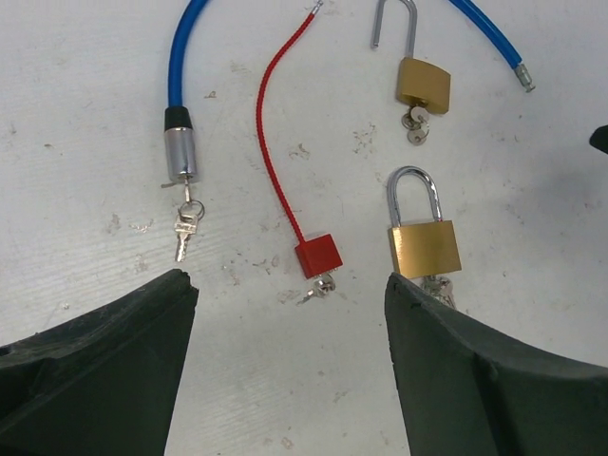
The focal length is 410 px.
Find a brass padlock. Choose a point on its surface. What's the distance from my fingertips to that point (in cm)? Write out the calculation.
Where the fingertips would meet: pixel (285, 279), depth ≈ 14.9 cm
Brass padlock: pixel (424, 241), depth ≈ 39.3 cm
Forward = object depth − fingertip depth = 39.3 − 14.9 = 24.4 cm
Right of the fingertips ≈ 12.4 cm
Down from the fingertips ≈ -0.9 cm
Distance = √(forward² + right² + down²) = √(24.4² + 12.4² + (-0.9)²) = 27.4 cm
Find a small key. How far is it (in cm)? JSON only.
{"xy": [185, 225], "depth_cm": 34.6}
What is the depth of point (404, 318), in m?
0.119
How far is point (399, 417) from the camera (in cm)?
37.6
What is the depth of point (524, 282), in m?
0.437
